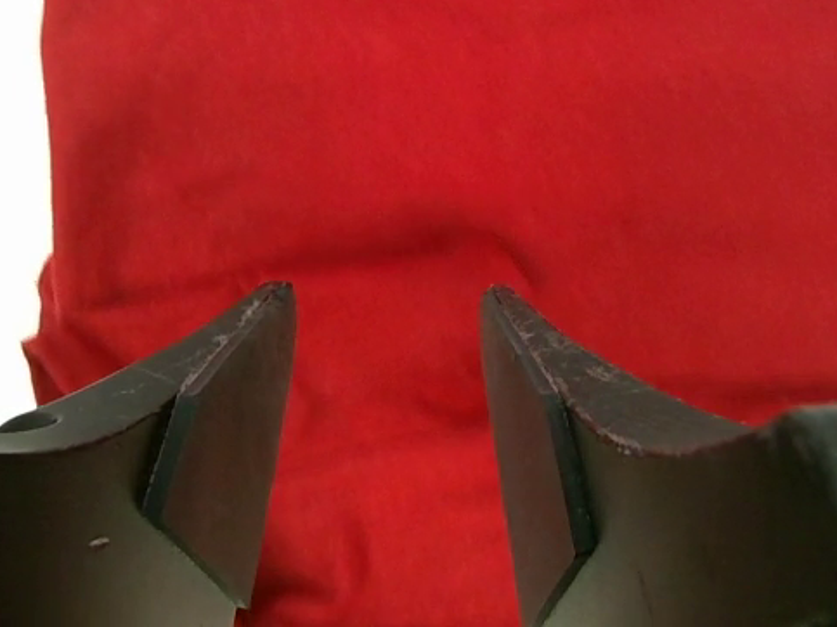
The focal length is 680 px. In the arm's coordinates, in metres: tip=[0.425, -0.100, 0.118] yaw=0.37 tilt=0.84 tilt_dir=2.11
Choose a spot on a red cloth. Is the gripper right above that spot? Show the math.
Red cloth: at (394, 56)
Where the gripper would land: (438, 249)
Gap right in the picture: about -0.016 m
Gap up in the picture: about 0.069 m
Picture right, in the arm's axes = (cos(yaw), sin(yaw)) = (cos(0.37), sin(0.37)) = (0.932, 0.362)
Picture up, in the arm's axes = (-sin(yaw), cos(yaw)) = (-0.362, 0.932)
Move = gap right * picture right + gap up * picture up = -0.016 * (0.932, 0.362) + 0.069 * (-0.362, 0.932) = (-0.040, 0.059) m
Goal = tip + move = (0.425, -0.100) + (-0.040, 0.059) = (0.385, -0.041) m
Length of the move = sqrt((-0.040)^2 + 0.059^2) = 0.071 m
Lined up (within 0.02 m)? 0.071 >= 0.02, so no
